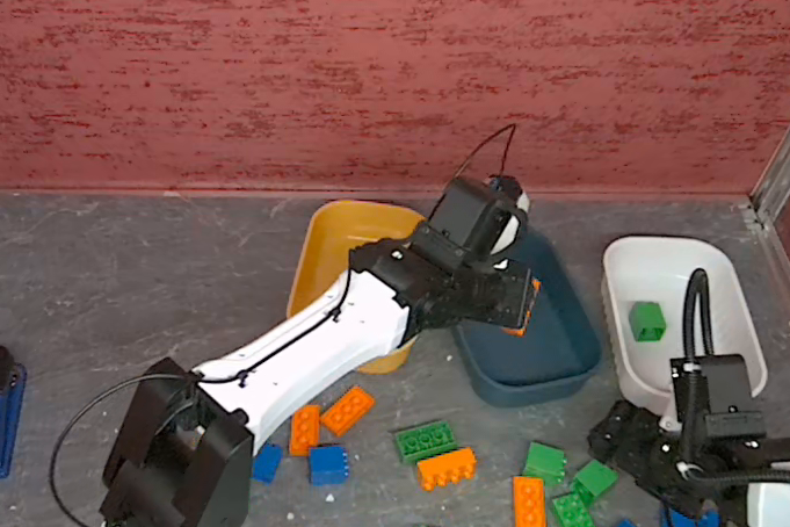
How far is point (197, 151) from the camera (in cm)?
122.2
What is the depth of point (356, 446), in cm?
98.3
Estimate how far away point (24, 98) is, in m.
1.14
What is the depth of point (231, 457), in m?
0.54
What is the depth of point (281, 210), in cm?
122.5
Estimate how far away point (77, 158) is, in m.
1.23
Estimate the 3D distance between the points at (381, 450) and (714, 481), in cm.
40.0
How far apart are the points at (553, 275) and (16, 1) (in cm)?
75.7
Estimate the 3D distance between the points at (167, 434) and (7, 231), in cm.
70.1
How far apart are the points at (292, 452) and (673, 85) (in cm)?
69.4
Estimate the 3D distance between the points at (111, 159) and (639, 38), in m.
0.74
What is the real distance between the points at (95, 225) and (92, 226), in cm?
0.5
